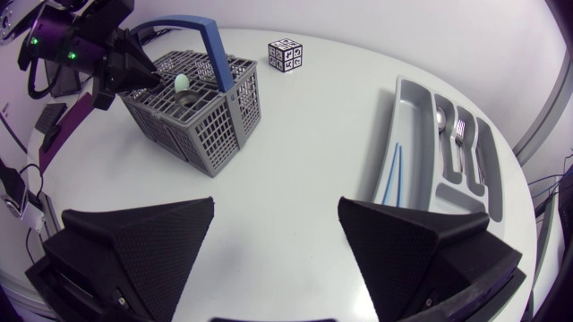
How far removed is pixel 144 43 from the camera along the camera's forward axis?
0.761 m

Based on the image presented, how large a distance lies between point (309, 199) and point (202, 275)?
0.584 ft

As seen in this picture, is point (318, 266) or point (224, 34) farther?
point (224, 34)

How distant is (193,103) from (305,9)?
570mm

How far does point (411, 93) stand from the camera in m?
0.371

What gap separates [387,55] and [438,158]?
1.555ft

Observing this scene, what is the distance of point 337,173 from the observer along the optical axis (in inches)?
11.68

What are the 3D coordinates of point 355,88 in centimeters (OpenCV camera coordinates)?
(17.6, -14.0, 42.4)

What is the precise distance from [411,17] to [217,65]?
1.981ft

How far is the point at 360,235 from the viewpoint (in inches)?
3.13

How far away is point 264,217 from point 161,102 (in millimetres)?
208

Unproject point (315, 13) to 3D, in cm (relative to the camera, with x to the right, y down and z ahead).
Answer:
(12.4, -45.7, 56.0)

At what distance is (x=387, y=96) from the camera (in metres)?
0.411

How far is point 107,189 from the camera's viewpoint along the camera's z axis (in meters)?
0.285

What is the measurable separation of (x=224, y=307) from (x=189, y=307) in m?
0.048

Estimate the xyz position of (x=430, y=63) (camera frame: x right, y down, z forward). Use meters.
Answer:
(0.507, -0.291, 0.494)

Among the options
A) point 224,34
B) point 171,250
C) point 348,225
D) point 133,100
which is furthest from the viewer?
point 224,34

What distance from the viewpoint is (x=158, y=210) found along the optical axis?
6.1cm

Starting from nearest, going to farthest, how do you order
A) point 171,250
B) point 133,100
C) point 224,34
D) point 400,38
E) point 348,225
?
point 171,250
point 348,225
point 133,100
point 400,38
point 224,34

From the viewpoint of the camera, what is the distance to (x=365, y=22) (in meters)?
0.511

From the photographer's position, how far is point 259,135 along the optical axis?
0.347m

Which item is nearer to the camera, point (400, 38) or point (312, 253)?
point (312, 253)

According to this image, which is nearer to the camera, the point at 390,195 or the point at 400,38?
the point at 390,195
